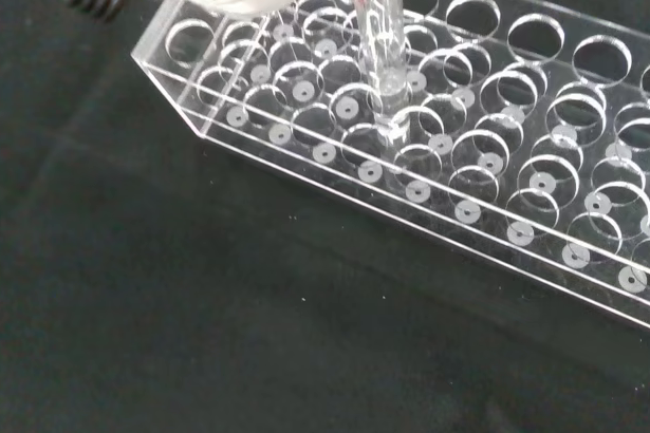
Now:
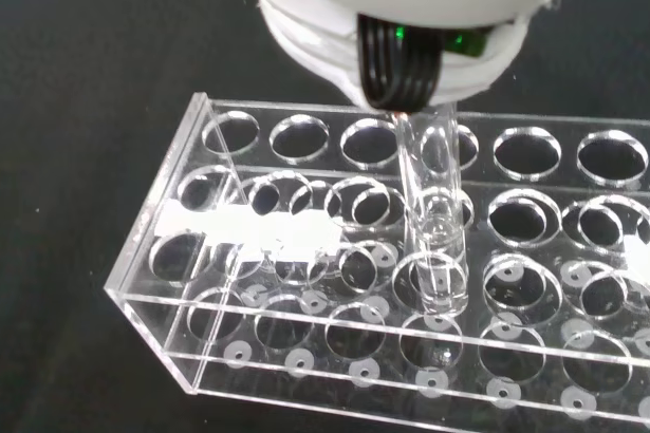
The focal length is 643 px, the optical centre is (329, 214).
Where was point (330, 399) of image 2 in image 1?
[295, 167]
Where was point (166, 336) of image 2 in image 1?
[178, 96]
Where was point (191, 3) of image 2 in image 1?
out of view
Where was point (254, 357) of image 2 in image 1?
[246, 124]
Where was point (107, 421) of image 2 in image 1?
[138, 142]
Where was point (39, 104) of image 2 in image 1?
out of view
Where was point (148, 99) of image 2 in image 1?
out of view
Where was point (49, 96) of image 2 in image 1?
out of view
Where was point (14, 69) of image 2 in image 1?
out of view
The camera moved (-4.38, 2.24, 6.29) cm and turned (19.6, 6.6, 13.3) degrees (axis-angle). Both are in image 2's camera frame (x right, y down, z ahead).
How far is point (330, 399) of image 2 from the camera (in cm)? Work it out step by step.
Same point in image 1: (295, 167)
Lens distortion: small
With the camera's turn undone = (295, 167) rotated by (-19.6, -6.6, -13.3) degrees = (233, 409)
Shift in x = 233 - 330 = -97 px
Pixels from centre = 233 - 329 = -96 px
Depth = (focal length * move right - pixels from centre * move ahead) / shift = (643 * (-4.38) - (-96) * 6.29) / (-97) = (-2816.34 - (-603.84)) / (-97) = -2212.5 / (-97) = 22.8 cm
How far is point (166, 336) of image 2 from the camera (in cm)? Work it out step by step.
Same point in image 1: (178, 96)
Lens distortion: small
With the camera's turn undone = (178, 96) rotated by (-19.6, -6.6, -13.3) degrees = (98, 365)
Shift in x = 98 - 166 = -68 px
Pixels from centre = 98 - 329 = -231 px
Depth = (focal length * move right - pixels from centre * move ahead) / shift = (643 * (-4.38) - (-231) * 6.29) / (-68) = (-2816.34 - (-1452.99)) / (-68) = -1363.35 / (-68) = 20.0 cm
